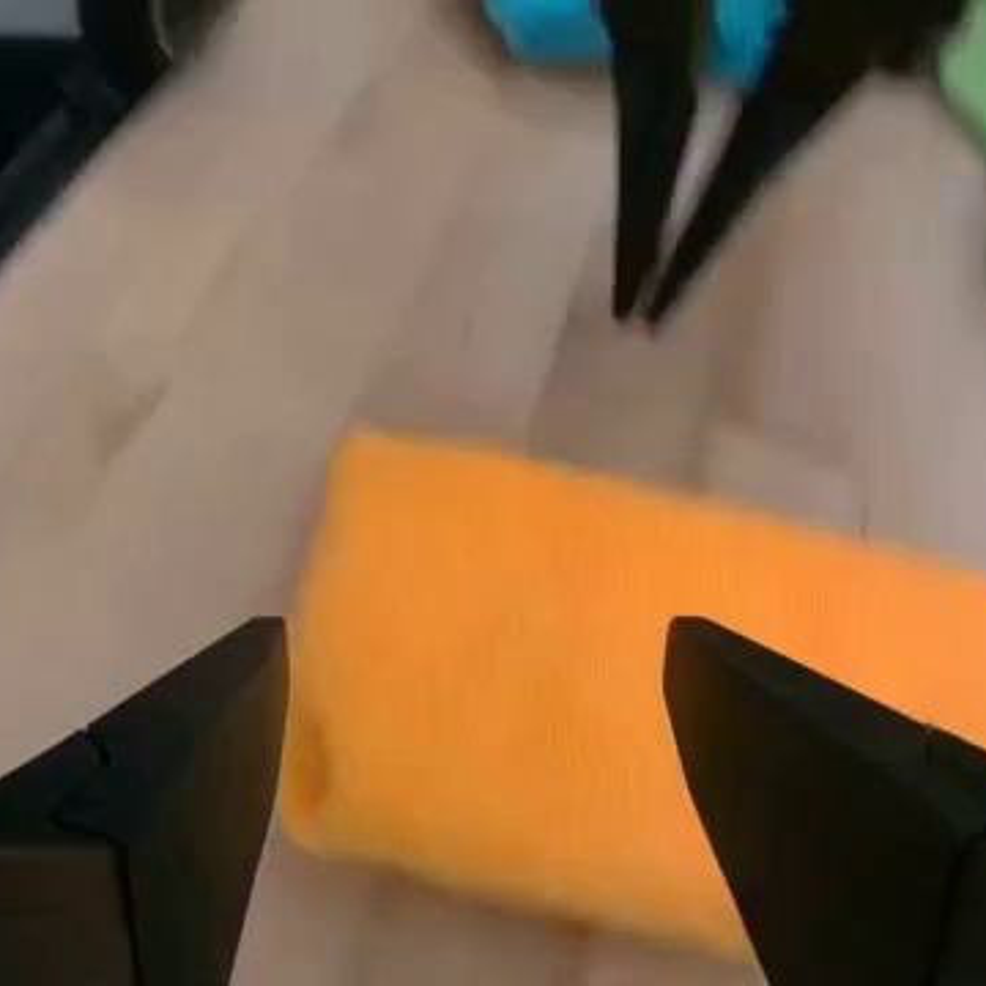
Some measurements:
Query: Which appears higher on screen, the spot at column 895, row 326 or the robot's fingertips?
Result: The spot at column 895, row 326
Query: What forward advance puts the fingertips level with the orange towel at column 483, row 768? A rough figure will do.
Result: 3 cm
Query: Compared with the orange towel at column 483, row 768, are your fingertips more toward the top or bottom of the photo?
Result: Top
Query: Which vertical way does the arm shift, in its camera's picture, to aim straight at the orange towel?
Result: Down
